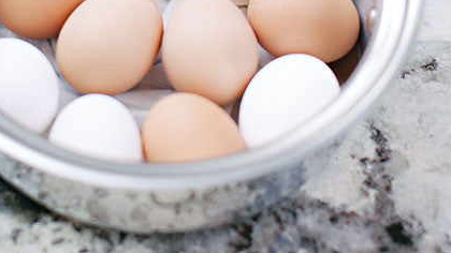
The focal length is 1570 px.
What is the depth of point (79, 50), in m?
0.722
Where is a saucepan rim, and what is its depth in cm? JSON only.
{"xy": [112, 173], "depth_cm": 62.9}
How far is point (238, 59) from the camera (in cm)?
72.0
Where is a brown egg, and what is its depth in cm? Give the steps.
Position in the image: (304, 16)
Opposite edges: (250, 0), (359, 32)
Span in the image = √((359 - 250)² + (32 - 0)²) = 114 px
Physical span ≈ 5.3 cm
Depth = focal length × physical span / span in the image = 1570 × 5.3 / 114 = 73.0 cm
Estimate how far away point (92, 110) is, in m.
0.700
